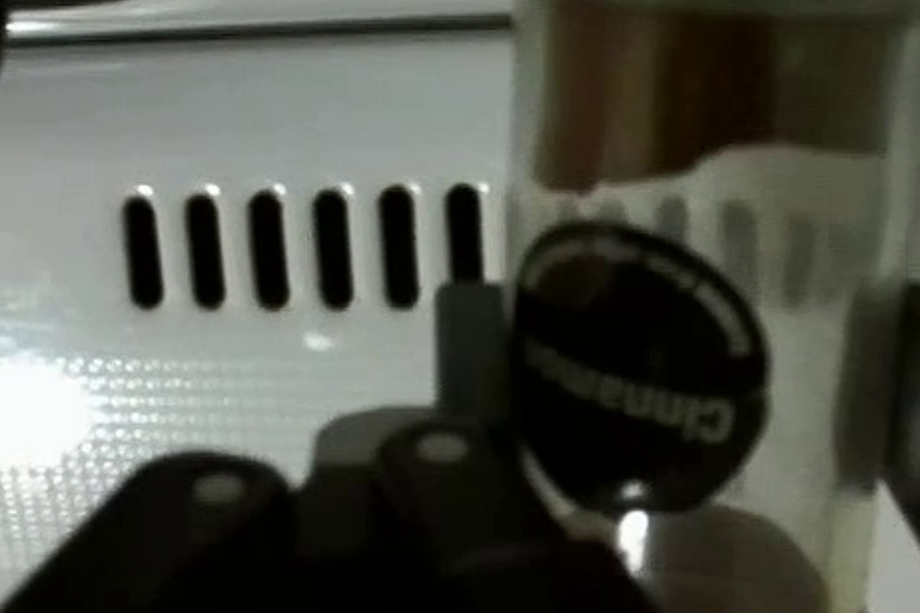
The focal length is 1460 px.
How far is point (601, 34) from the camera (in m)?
0.139
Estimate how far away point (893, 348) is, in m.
0.151
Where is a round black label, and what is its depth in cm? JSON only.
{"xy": [643, 368], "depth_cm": 14.2}
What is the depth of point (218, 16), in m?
0.227
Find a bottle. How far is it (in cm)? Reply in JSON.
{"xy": [733, 178], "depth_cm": 13.8}
